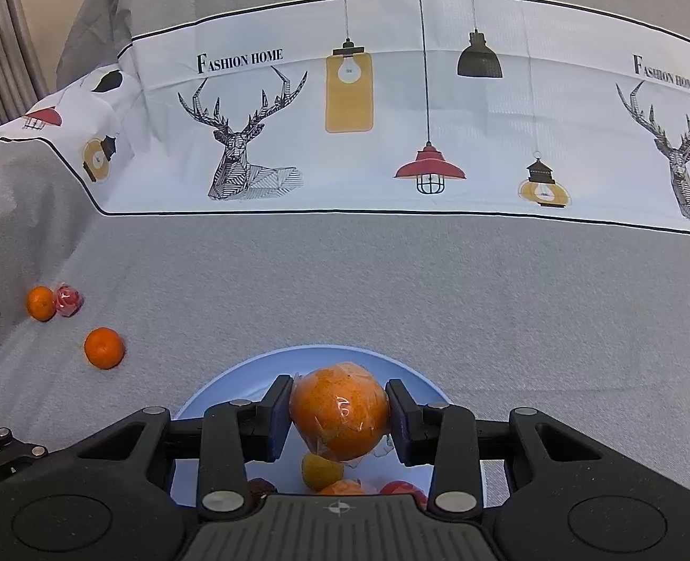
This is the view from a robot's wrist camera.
From the viewpoint of this photo, the surface at (637, 211) is 38 cm away.
From where the picture was taken, the surface at (65, 29) is about 64 cm away.
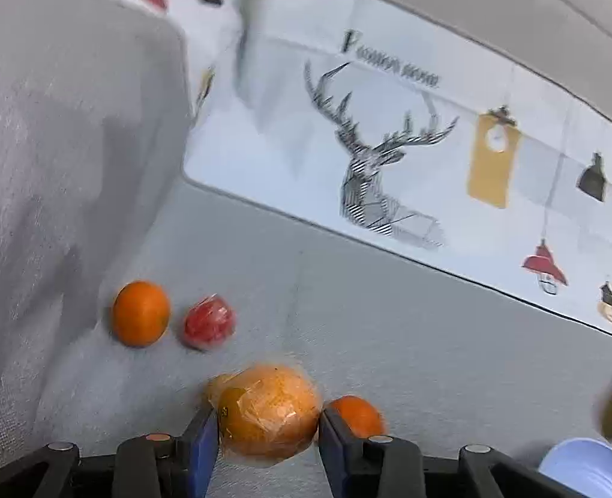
From the viewpoint of this photo, the surface at (344, 341) is 31 cm away.
From where the picture was taken, the surface at (465, 91) is about 50 cm away.
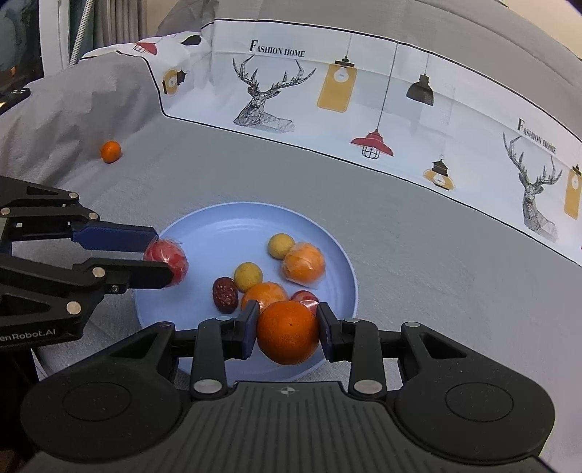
From the viewpoint of this photo, the surface at (371, 101) is 47 cm away.
From where the picture was taken, the surface at (359, 367) is about 7 cm away.
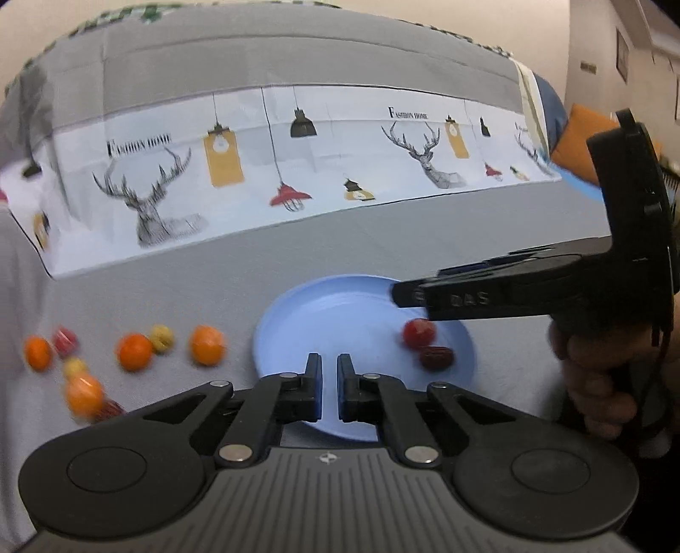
From the viewpoint of this photo, the surface at (165, 96) is 45 cm away.
From where the picture was taken, the surface at (506, 89) is about 87 cm away.
